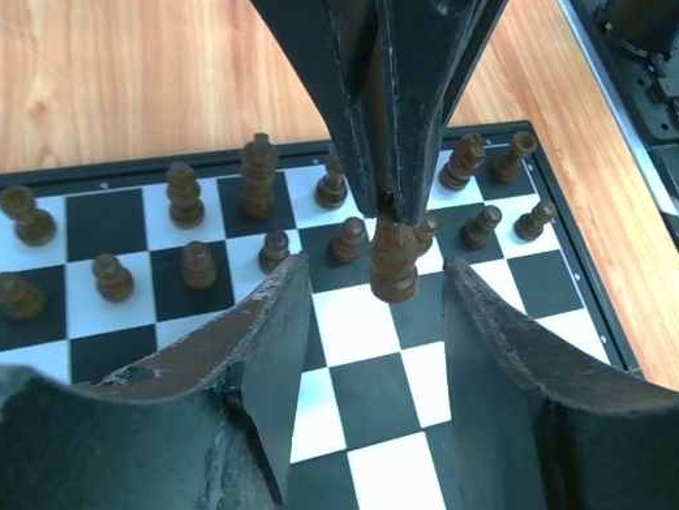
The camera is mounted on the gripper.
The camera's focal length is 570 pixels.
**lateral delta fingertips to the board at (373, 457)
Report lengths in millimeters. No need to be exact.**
2 mm to the left.

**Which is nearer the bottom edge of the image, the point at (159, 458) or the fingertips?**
The point at (159, 458).

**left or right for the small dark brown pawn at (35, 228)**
Left.

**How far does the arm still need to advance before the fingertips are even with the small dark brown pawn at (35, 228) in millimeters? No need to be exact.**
66 mm.

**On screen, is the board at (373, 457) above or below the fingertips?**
Below.

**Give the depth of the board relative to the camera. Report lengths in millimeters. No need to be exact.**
243 mm.

